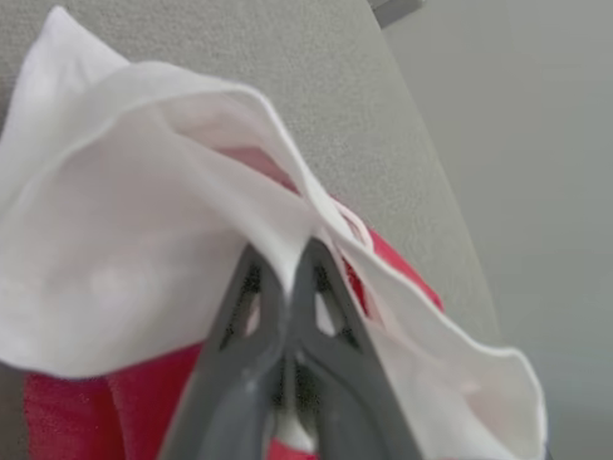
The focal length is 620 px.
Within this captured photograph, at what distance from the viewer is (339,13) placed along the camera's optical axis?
530 millimetres

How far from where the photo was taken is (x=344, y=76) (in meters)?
0.48

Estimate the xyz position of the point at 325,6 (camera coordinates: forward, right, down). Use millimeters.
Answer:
(512, 17, -187)

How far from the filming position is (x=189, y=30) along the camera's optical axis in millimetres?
319

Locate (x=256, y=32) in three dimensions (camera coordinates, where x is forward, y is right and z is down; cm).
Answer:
(38.1, -3.1, -12.4)

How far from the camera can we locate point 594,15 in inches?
36.20

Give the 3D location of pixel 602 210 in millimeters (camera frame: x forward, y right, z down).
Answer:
(908, 435, -29)

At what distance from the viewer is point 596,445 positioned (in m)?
0.94

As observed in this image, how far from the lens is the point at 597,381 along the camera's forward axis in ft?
3.06

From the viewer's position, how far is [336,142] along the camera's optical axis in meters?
0.41

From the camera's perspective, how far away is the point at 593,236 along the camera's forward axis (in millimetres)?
916

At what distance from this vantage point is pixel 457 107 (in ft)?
3.49
